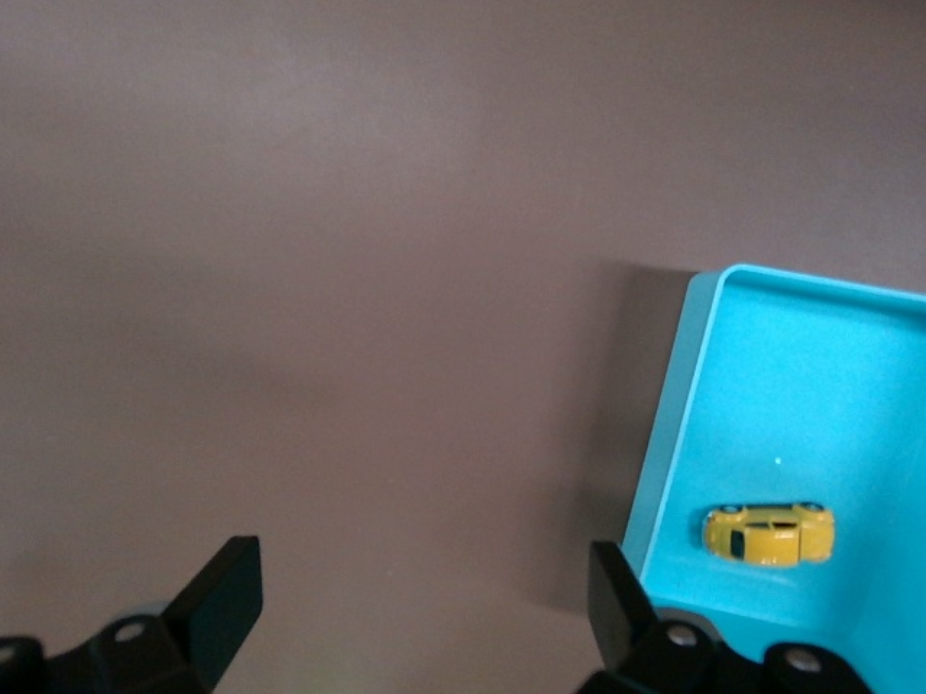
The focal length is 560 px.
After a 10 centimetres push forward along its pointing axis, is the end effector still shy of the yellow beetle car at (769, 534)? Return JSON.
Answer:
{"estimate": true}
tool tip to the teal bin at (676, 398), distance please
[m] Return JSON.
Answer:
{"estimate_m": 0.279}
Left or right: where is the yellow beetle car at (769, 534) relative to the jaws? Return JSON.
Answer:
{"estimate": "right"}
